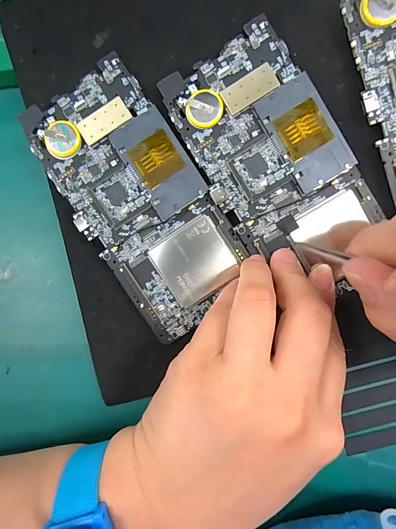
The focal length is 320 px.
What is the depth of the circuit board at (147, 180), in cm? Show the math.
Edge pixels: (53, 98), (200, 322)
True size ≈ 15.2 cm
Apparent size = sqrt((200 - 53)^2 + (322 - 98)^2) = 268 px
Depth = focal length * true size / apparent size = 320 * 15.2 / 268 = 18.1 cm
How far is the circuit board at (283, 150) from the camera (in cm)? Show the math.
Edge pixels: (260, 14), (379, 221)
True size ≈ 13.2 cm
Apparent size = sqrt((379 - 260)^2 + (221 - 14)^2) = 239 px
Depth = focal length * true size / apparent size = 320 * 13.2 / 239 = 17.7 cm
